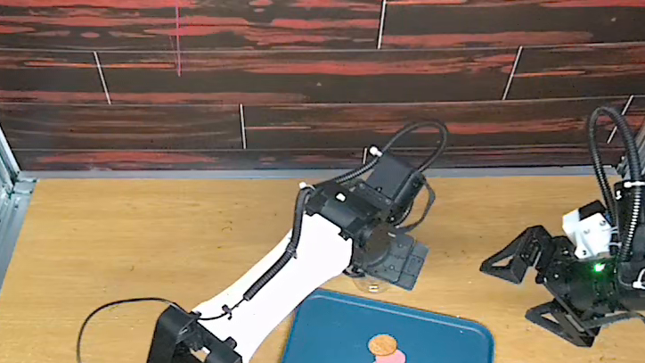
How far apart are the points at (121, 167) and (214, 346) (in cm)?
74.1
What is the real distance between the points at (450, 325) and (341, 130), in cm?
39.6
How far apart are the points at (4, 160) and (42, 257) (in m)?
0.218
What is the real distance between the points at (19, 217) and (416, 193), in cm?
76.1
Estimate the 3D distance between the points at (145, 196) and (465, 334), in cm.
61.3
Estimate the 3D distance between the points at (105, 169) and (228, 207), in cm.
26.9
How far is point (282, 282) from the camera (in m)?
0.637
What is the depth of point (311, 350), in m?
0.978
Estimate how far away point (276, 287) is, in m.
0.633
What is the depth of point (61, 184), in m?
1.215
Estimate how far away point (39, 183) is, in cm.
122.3
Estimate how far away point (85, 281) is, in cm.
107.5
